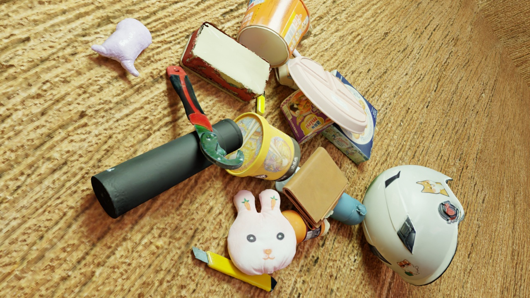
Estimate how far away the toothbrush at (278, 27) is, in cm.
94.0
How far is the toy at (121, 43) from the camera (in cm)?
65.3
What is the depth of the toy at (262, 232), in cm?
67.4
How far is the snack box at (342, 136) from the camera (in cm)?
98.2
